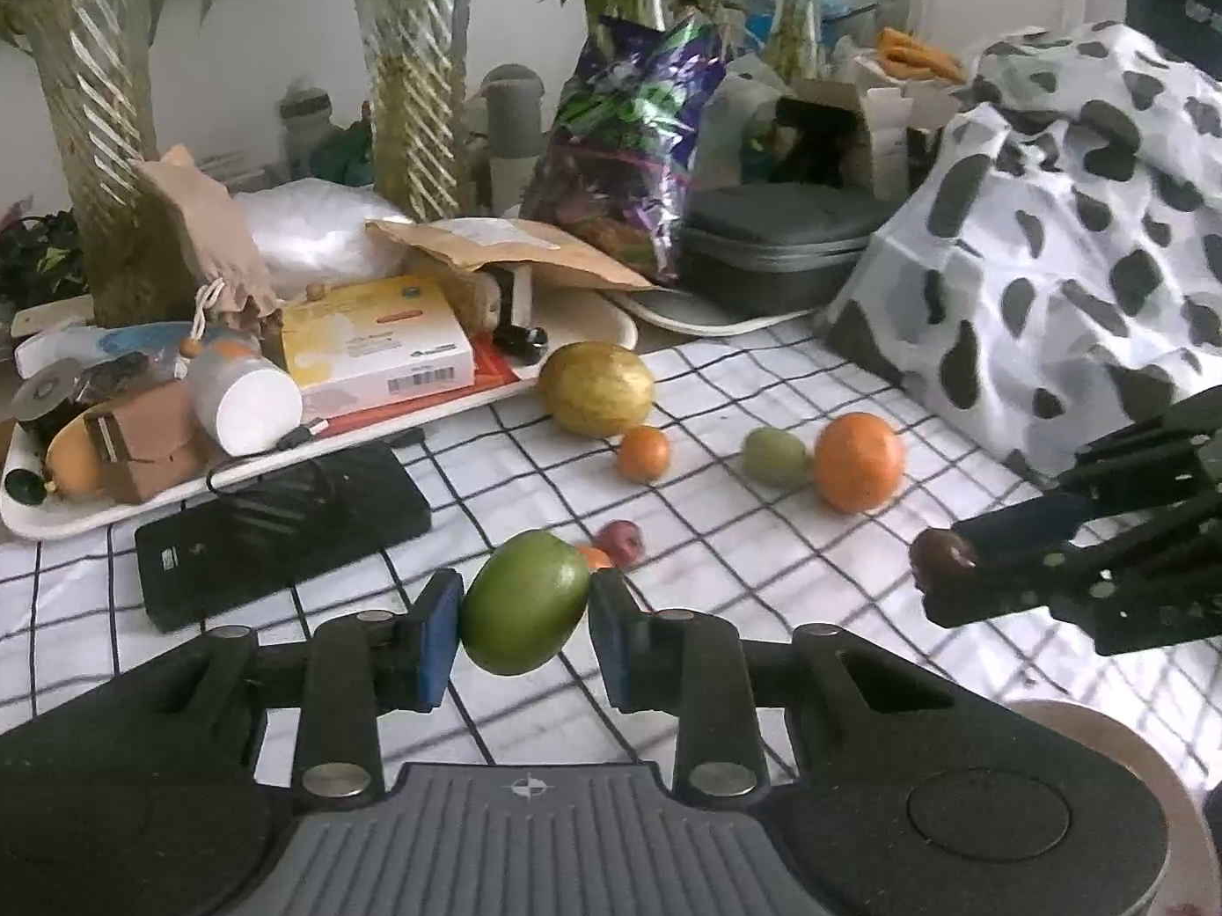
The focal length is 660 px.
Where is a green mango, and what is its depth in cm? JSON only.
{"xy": [524, 613], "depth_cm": 13.8}
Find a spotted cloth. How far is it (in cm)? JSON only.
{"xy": [1061, 229], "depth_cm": 40.3}
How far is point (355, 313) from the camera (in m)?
0.41
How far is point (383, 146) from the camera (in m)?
0.45
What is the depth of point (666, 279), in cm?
46.7
